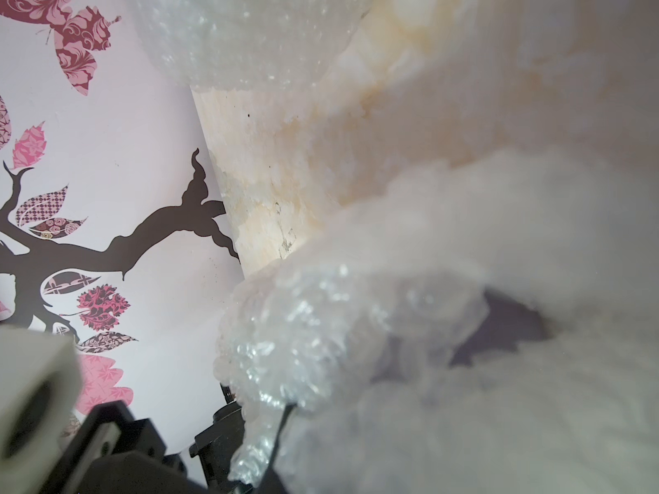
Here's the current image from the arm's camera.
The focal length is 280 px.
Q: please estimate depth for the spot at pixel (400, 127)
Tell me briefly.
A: The depth of the spot at pixel (400, 127) is 13.4cm.
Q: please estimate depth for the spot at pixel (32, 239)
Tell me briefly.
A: The depth of the spot at pixel (32, 239) is 43.3cm.
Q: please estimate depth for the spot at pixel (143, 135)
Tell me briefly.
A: The depth of the spot at pixel (143, 135) is 49.6cm.
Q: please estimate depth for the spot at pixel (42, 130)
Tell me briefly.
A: The depth of the spot at pixel (42, 130) is 41.8cm.
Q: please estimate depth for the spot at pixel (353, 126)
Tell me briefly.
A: The depth of the spot at pixel (353, 126) is 16.0cm.
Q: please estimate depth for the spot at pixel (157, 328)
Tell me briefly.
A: The depth of the spot at pixel (157, 328) is 56.2cm.
